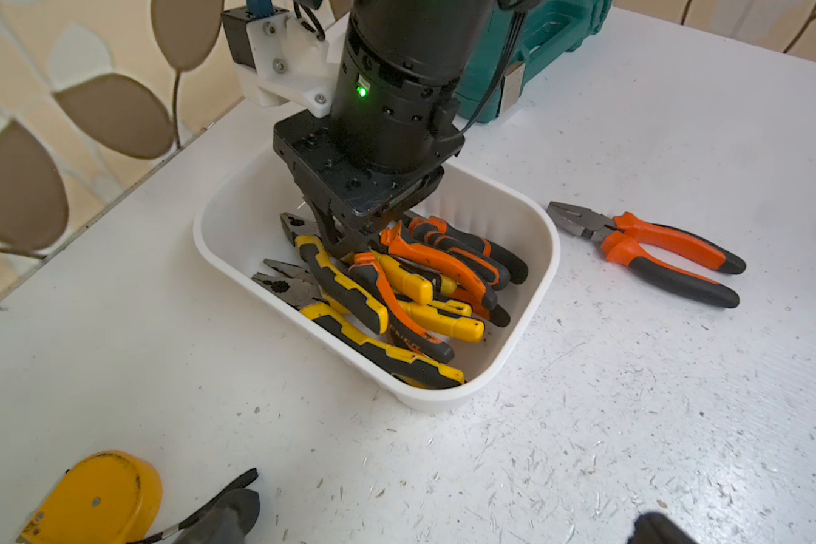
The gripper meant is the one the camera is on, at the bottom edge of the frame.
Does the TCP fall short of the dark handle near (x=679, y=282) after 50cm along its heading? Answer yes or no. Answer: No
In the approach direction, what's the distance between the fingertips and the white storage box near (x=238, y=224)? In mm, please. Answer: 251mm
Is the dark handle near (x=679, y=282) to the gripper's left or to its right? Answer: Right
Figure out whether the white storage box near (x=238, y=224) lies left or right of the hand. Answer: Left
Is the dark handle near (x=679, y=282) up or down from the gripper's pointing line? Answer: Down
